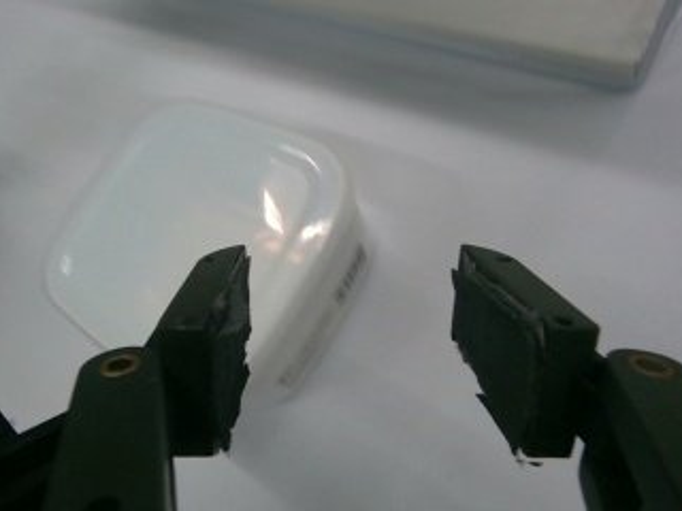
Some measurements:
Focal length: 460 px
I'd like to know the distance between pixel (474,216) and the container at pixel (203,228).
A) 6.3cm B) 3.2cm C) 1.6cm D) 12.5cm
D)
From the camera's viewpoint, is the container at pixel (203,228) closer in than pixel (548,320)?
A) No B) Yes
A)
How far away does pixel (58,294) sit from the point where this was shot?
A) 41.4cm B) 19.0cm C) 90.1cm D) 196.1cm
B)
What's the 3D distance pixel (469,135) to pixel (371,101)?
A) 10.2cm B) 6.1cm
B)
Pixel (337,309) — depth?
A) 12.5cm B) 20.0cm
B)
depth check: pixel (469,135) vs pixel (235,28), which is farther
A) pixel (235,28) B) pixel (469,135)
A)
